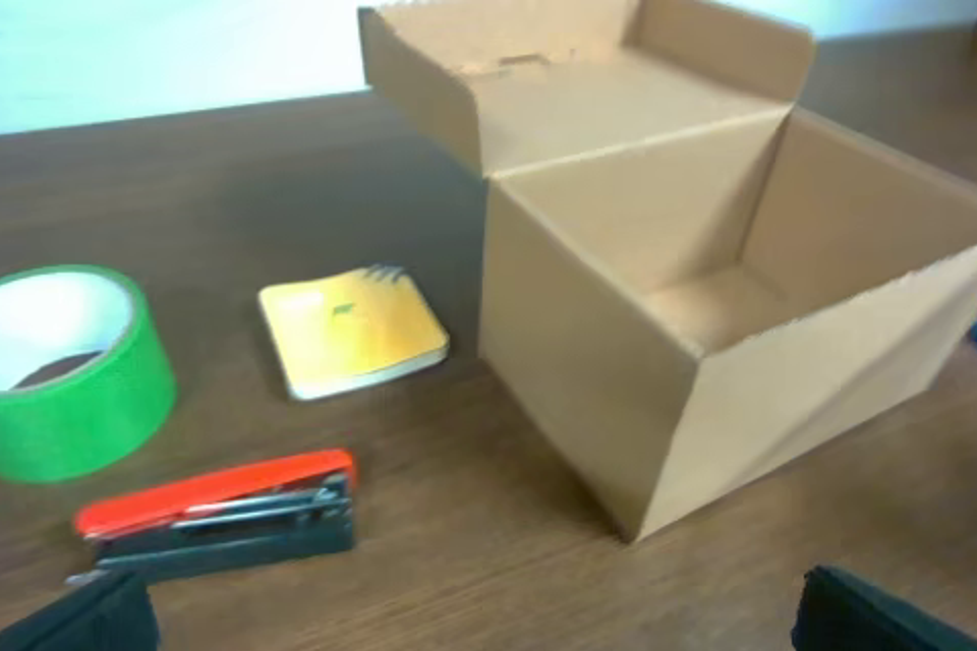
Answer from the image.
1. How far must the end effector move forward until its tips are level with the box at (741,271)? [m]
0.33 metres
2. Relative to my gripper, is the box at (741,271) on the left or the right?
right
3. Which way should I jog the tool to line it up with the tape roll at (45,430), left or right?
left
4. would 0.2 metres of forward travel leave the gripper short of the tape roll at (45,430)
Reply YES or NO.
NO
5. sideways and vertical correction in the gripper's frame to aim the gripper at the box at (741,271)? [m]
right by 0.16 metres, down by 0.06 metres
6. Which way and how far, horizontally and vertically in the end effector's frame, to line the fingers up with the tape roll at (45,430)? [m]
left by 0.17 metres, down by 0.06 metres
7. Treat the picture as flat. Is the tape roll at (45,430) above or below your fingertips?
above
